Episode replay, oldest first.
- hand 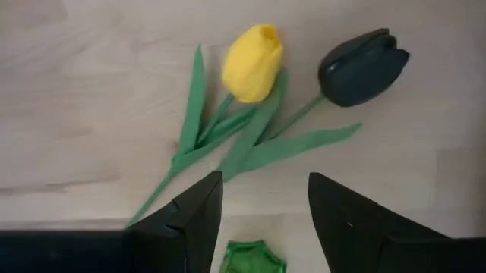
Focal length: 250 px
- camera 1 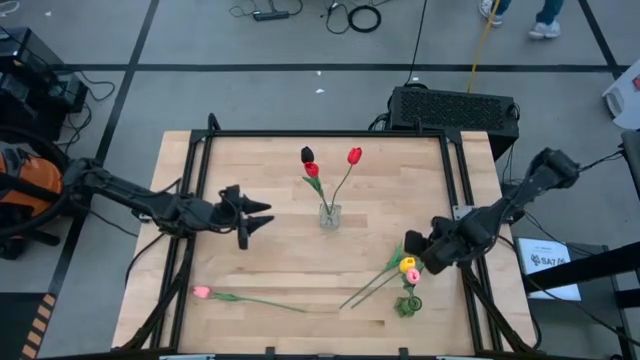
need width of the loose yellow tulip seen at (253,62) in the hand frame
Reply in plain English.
3.1 cm
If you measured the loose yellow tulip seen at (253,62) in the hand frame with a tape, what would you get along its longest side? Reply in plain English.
Looks like 4.7 cm.
